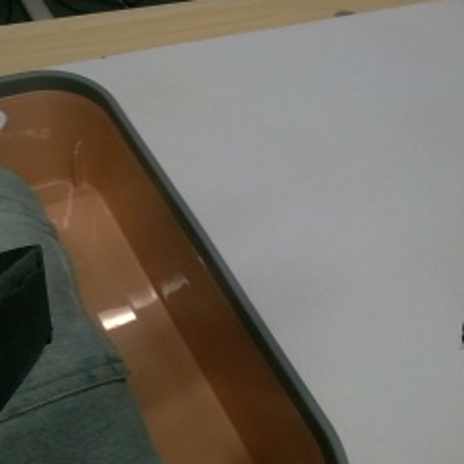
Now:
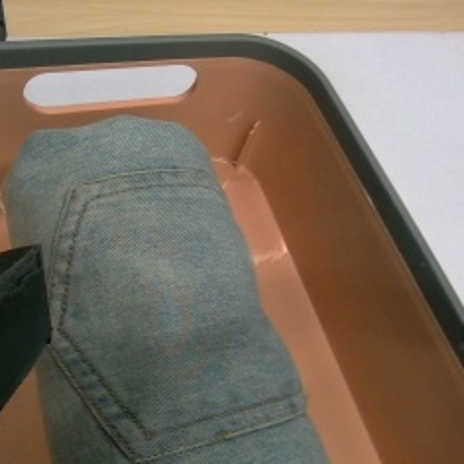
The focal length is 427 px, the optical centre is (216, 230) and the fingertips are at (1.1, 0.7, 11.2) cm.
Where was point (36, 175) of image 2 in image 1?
out of view
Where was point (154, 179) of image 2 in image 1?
out of view
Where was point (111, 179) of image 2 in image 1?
out of view
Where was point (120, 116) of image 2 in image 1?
out of view
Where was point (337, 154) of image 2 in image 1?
[133, 160]
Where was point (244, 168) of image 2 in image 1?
[86, 184]
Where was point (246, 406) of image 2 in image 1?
[39, 384]
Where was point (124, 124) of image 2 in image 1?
out of view
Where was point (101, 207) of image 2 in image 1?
out of view
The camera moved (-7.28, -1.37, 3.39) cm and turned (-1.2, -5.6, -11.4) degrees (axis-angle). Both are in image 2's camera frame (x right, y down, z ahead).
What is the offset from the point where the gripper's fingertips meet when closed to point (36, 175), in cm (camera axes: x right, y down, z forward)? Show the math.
Match in image 1: out of view, so can't triangulate
Estimated depth ≈ 16.5 cm
Right of the camera = (x − centre x) × depth / focal length = (36 − 216) × 16.5 / 427 = -7.0 cm
Down from the camera = (y − centre y) × depth / focal length = (175 − 230) × 16.5 / 427 = -2.1 cm
Offset = (right, down, depth) − fingertips = (-7.0, -2.1, 16.5) − (1.1, 0.7, 11.2) = (-8.1, -2.8, 5.3) cm
Would closing now pinch that exact spot? no
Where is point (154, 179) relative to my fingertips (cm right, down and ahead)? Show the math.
Match in image 1: out of view, so can't triangulate
Estimated depth ≈ 16.4 cm
Right of the camera = (x − centre x) × depth / focal length = (154 − 216) × 16.4 / 427 = -2.4 cm
Down from the camera = (y − centre y) × depth / focal length = (179 − 230) × 16.4 / 427 = -2.0 cm
Offset = (right, down, depth) − fingertips = (-2.4, -2.0, 16.4) − (1.1, 0.7, 11.2) = (-3.5, -2.7, 5.2) cm
Would closing now pinch that exact spot? no
